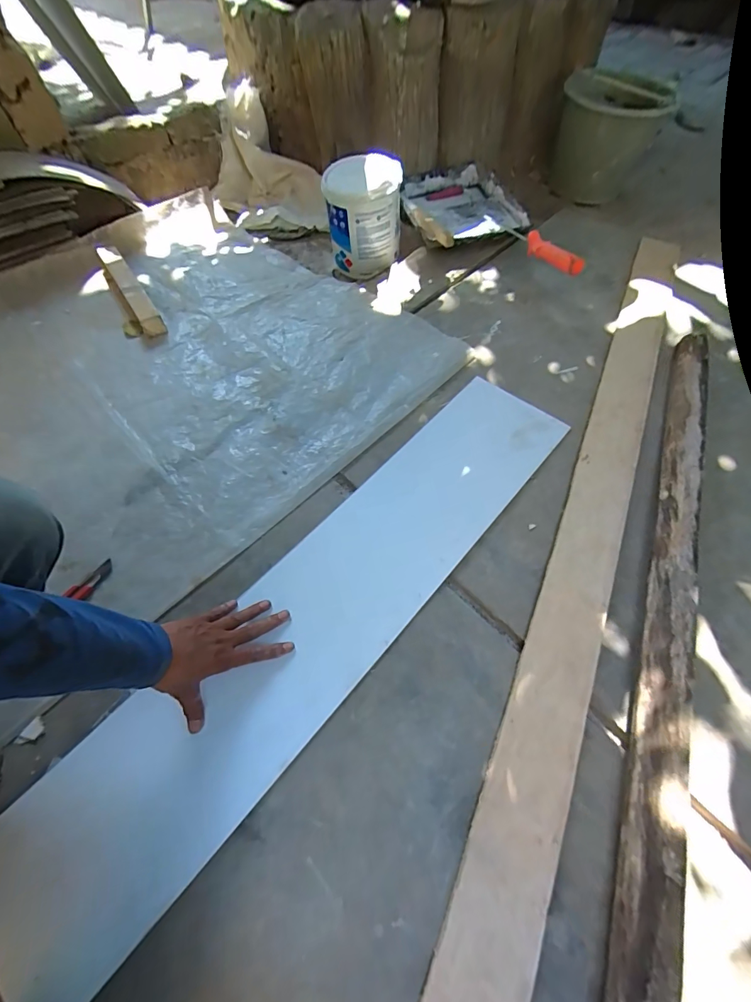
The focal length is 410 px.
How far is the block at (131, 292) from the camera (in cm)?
93.3
